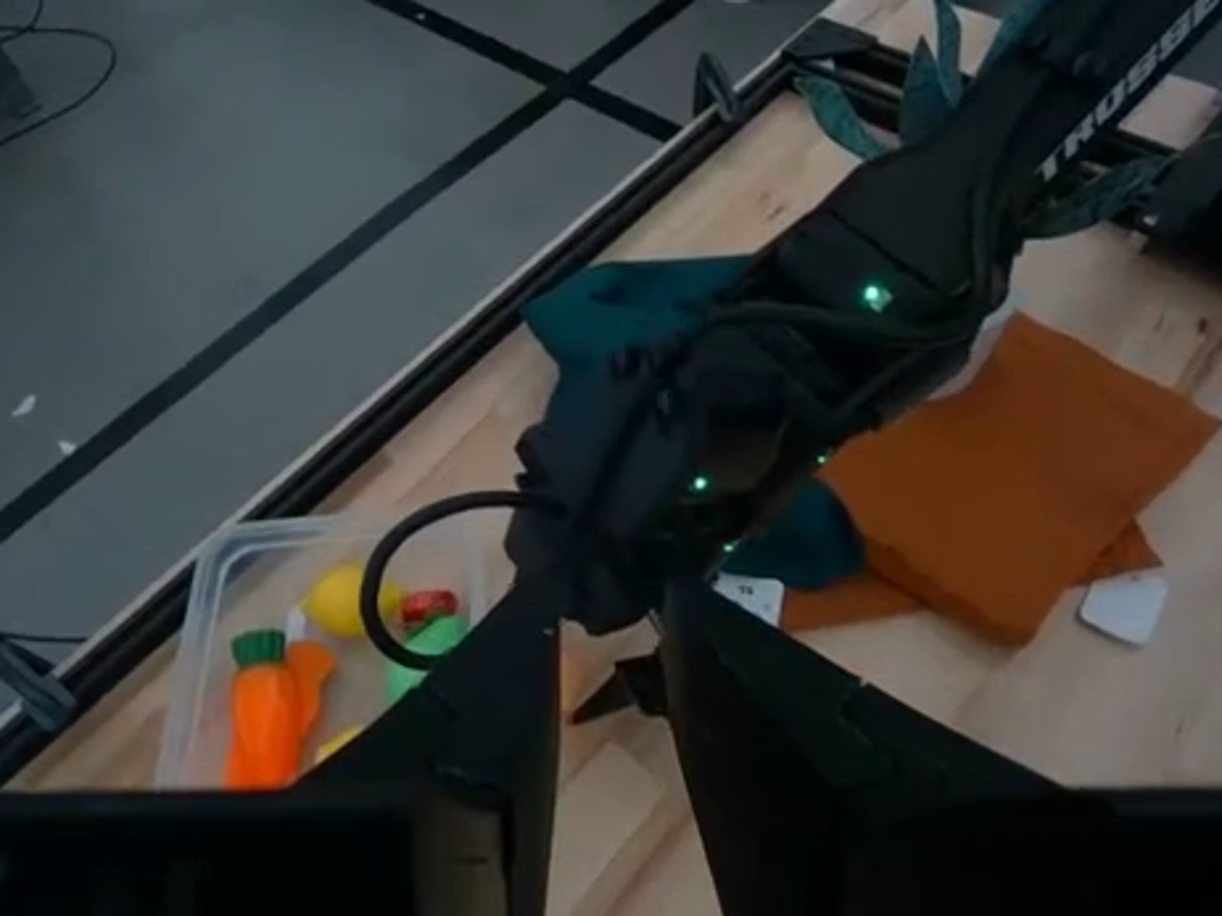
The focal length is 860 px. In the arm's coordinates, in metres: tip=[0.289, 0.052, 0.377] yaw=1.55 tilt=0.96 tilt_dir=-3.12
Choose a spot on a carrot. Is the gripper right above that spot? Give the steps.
Carrot: pixel (262, 761)
Where the gripper would land: below the picture
Error right in the picture ≈ -0.185 m
Error up in the picture ≈ 0.095 m
Picture right, in the arm's axes = (cos(yaw), sin(yaw)) = (cos(1.55), sin(1.55)) = (0.021, 1.000)
Picture up, in the arm's axes = (-sin(yaw), cos(yaw)) = (-1.000, 0.021)
Move = error right × picture right + error up × picture up = -0.185 × (0.021, 1.000) + 0.095 × (-1.000, 0.021) = (-0.099, -0.183) m
Target = tip + move = (0.289, 0.052) + (-0.099, -0.183) = (0.190, -0.131) m
Length of the move = √((-0.099)² + (-0.183)²) = 0.208 m
Lined up (within 0.02 m)? 0.208 ≥ 0.02, so no
